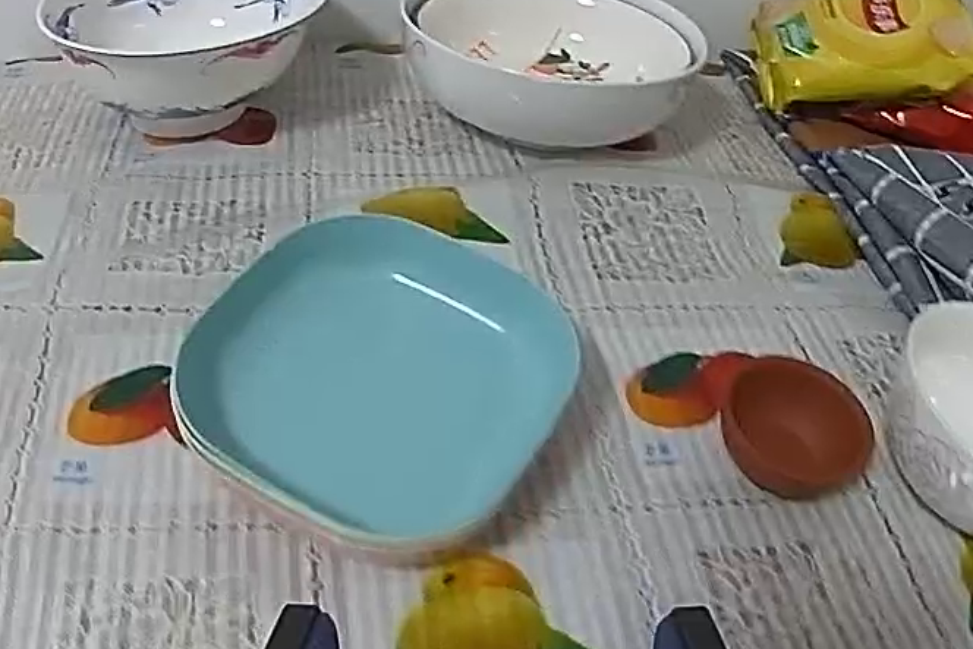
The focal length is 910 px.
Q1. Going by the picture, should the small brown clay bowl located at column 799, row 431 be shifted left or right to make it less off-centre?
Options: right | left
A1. left

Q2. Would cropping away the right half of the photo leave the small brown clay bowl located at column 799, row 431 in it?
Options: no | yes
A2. no

